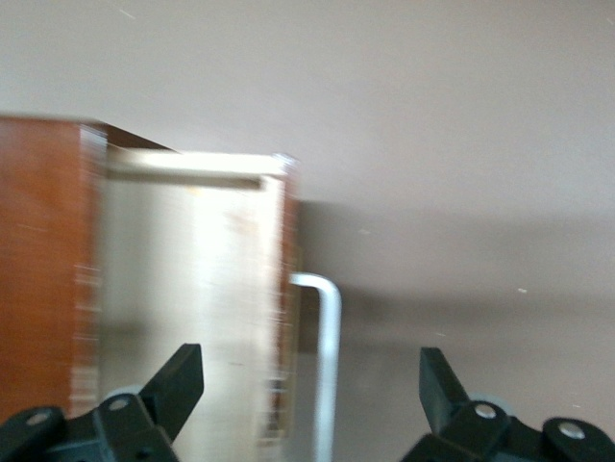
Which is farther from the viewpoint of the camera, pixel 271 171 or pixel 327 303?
pixel 327 303

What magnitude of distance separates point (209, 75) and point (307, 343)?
1.032 feet

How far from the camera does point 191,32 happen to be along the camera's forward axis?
40.4 centimetres

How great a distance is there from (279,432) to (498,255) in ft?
0.98

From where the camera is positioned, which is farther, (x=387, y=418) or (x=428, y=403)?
(x=387, y=418)

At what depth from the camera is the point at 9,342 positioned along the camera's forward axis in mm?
212

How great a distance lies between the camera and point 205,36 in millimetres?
403

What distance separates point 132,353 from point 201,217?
0.11 metres

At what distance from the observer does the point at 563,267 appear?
1.318ft

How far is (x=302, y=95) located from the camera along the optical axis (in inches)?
15.89

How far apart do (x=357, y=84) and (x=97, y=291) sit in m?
0.32

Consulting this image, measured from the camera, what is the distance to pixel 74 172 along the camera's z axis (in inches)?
8.06

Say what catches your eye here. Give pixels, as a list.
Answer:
- handle [327, 366]

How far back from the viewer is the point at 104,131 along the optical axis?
21.3 centimetres

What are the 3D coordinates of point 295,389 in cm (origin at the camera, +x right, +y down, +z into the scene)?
(-1.7, 17.5, 42.2)

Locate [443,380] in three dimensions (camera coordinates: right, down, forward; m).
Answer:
(0.043, 0.047, 0.120)

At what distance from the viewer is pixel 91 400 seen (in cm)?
22.4

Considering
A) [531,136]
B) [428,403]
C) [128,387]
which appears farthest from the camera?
[531,136]
